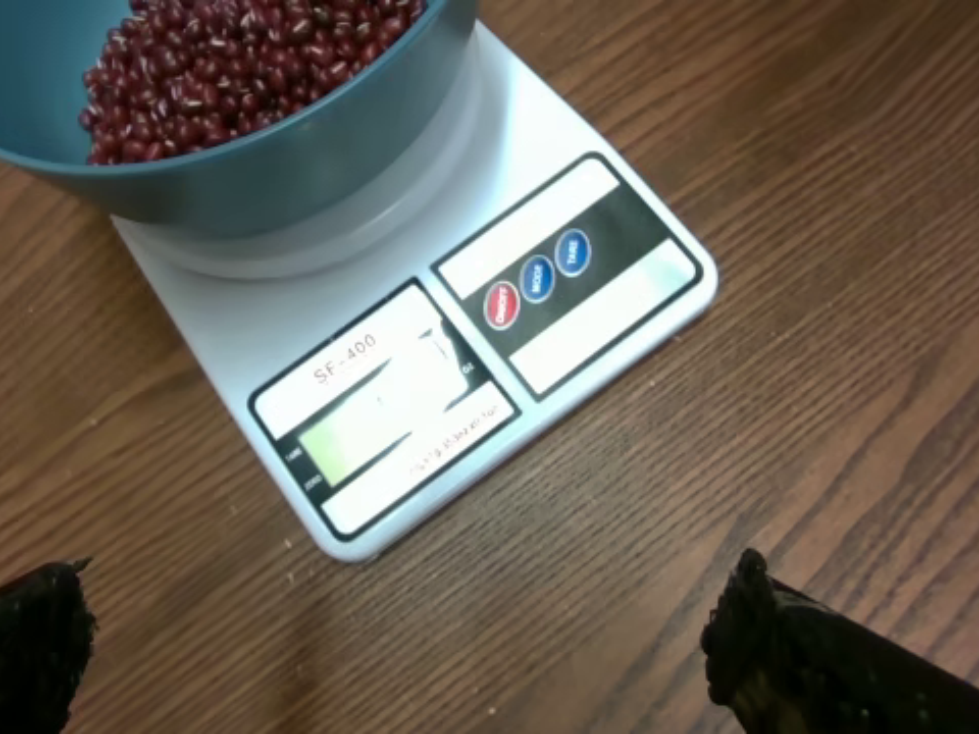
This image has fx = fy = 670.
Input: My camera shows the blue bowl at 270,164; should I move up or down in this frame to point straight at it?
Output: Up.
Input: How far apart are the jaw tips and the white scale at 574,337?
Output: 12.9 centimeters.
Input: Is the blue bowl at 270,164 positioned to the left or right of the gripper in this frame?
Output: Left.
Input: How far should I advance the hand so its fingertips are level with the blue bowl at 270,164?
Output: 8.5 centimeters.
